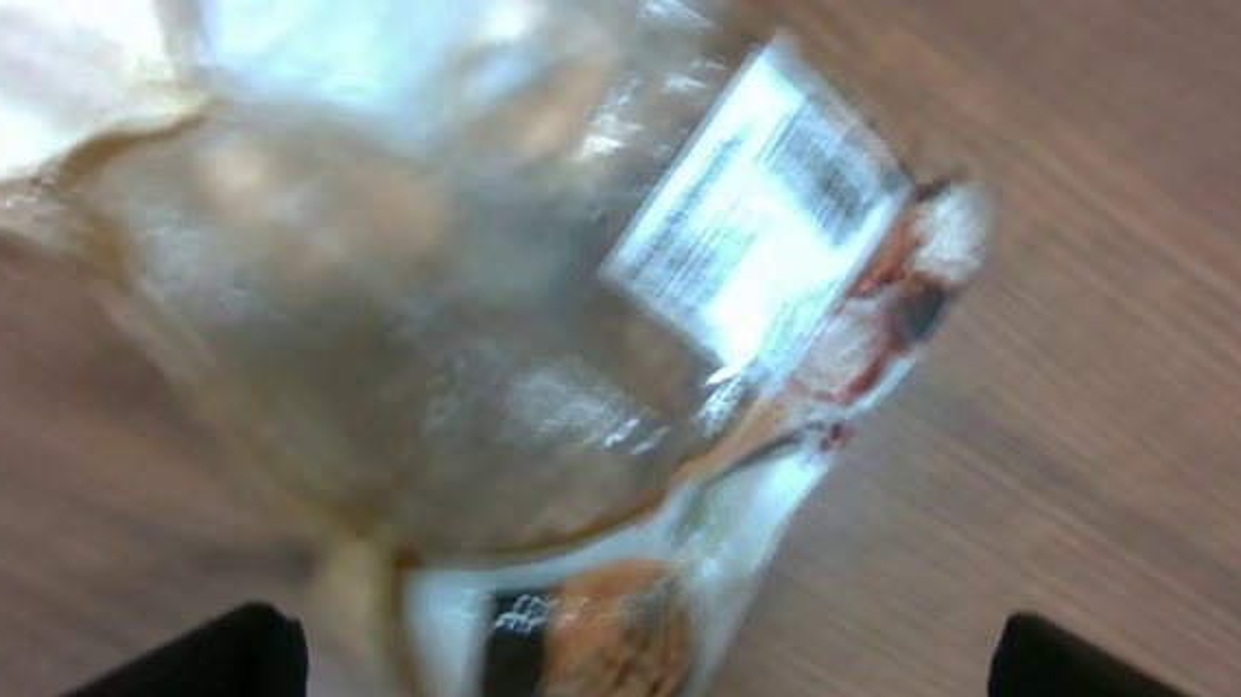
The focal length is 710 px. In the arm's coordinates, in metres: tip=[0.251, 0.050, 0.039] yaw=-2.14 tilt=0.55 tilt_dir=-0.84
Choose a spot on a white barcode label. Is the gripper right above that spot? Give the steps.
White barcode label: pixel (754, 232)
Spot straight below the gripper: (612, 612)
Gap right in the image ~ 0.023 m
Gap up in the image ~ 0.064 m
Image right, in the arm's axes = (cos(yaw), sin(yaw)) = (cos(-2.14), sin(-2.14)) = (-0.539, -0.842)
Image up, in the arm's axes = (-sin(yaw), cos(yaw)) = (0.842, -0.539)
Move = gap right * image right + gap up * image up = 0.023 * (-0.539, -0.842) + 0.064 * (0.842, -0.539) = (0.041, -0.054) m
Goal = tip + move = (0.251, 0.050) + (0.041, -0.054) = (0.292, -0.004) m
Distance to move = sqrt(0.041**2 + (-0.054)**2) = 0.068 m
Lined up (within 0.02 m)? 0.068 >= 0.02, so no
